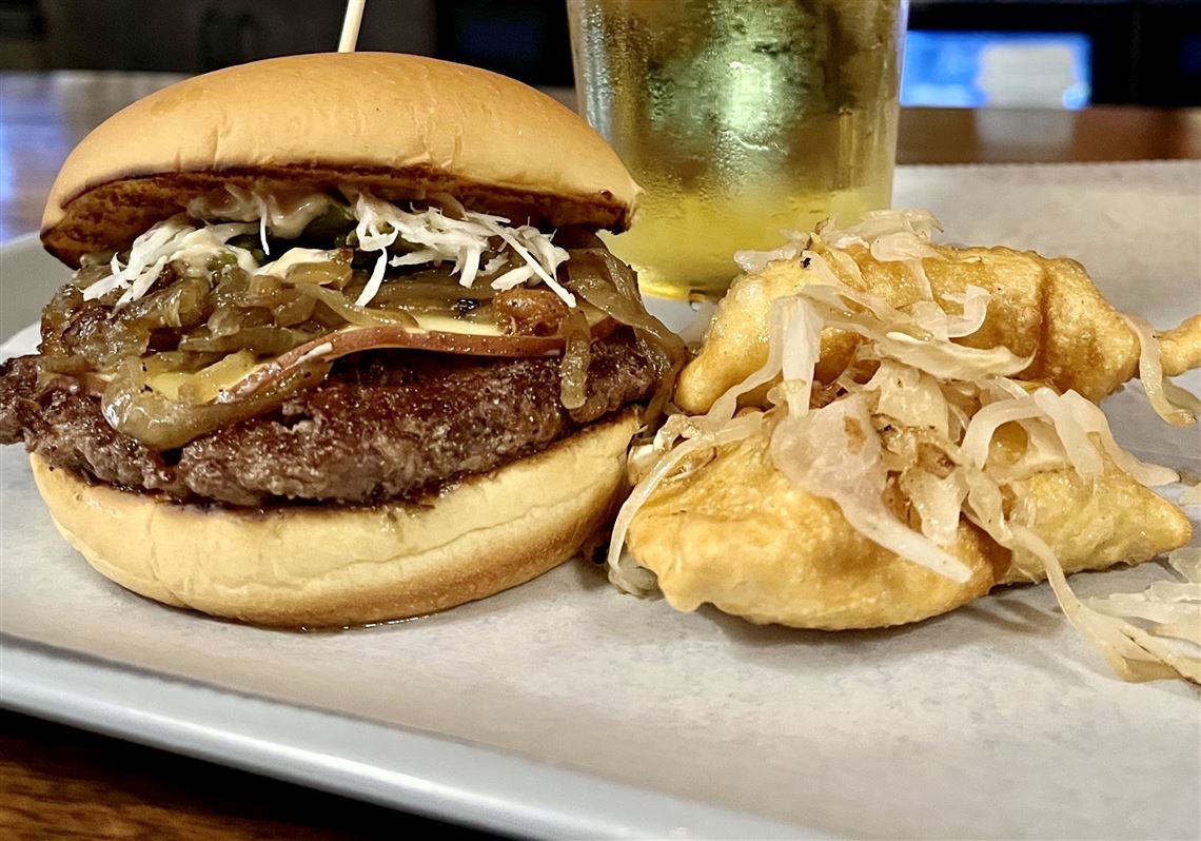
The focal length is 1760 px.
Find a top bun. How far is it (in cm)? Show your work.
Pixel: (335, 144)
Opposite edges: (66, 163), (599, 139)
Apparent size = √((599 - 66)² + (163 - 139)²) = 534 px
Actual size ≈ 9.5 cm
Distance from the camera = focal length · actual size / apparent size = 1760 · 9.5 / 534 = 31.3 cm
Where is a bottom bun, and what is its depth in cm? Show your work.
Pixel: (348, 540)
Opposite edges: (87, 559), (611, 511)
Apparent size = √((611 - 87)² + (559 - 511)²) = 526 px
Actual size ≈ 9.3 cm
Distance from the camera = focal length · actual size / apparent size = 1760 · 9.3 / 526 = 31.1 cm
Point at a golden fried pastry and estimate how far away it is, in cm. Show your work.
Pixel: (857, 575)
Opposite edges: (631, 551), (1188, 538)
Apparent size = √((1188 - 631)² + (551 - 538)²) = 557 px
Actual size ≈ 9.4 cm
Distance from the camera = focal length · actual size / apparent size = 1760 · 9.4 / 557 = 29.7 cm
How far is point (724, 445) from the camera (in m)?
0.321
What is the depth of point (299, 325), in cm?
31.3
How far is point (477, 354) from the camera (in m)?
0.315
